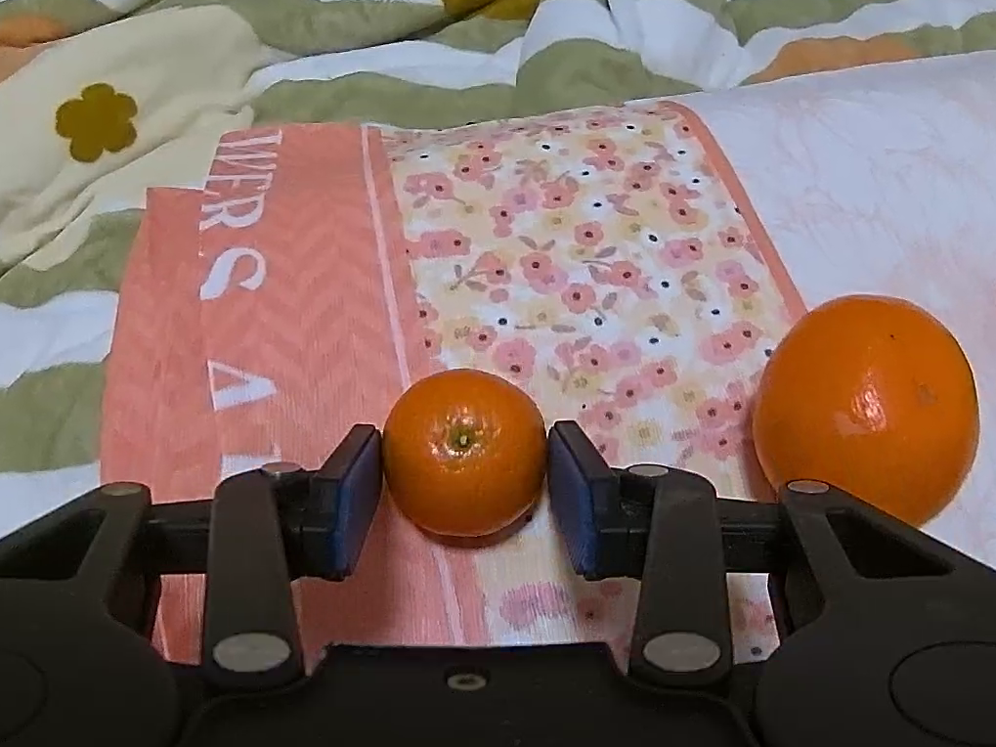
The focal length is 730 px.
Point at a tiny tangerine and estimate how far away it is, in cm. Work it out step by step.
Position in the image: (460, 436)
Edges: (464, 369), (464, 537)
Size in pixels = 537 − 369 = 168 px
Real size ≈ 3.6 cm
Depth = focal length × real size / size in pixels = 730 × 3.6 / 168 = 15.6 cm
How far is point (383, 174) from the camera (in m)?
0.23
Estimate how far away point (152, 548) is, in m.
0.09
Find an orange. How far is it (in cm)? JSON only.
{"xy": [868, 406], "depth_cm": 13.5}
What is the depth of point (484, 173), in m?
0.23
